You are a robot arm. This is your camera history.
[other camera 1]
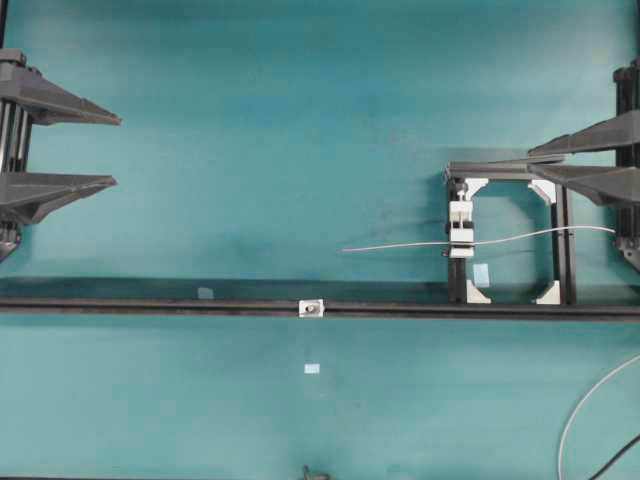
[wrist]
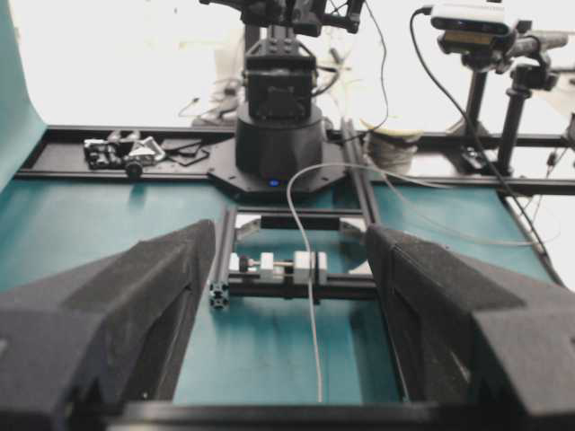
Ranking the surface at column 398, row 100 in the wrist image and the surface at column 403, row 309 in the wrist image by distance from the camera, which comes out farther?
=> The surface at column 398, row 100 in the wrist image.
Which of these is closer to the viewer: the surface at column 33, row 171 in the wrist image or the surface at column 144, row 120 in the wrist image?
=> The surface at column 33, row 171 in the wrist image.
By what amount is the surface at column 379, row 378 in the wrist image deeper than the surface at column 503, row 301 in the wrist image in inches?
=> ~15.8 in.
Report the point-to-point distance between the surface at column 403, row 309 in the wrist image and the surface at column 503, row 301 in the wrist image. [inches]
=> ~1.7 in.
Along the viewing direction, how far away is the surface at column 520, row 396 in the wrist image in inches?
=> ~3.4 in.
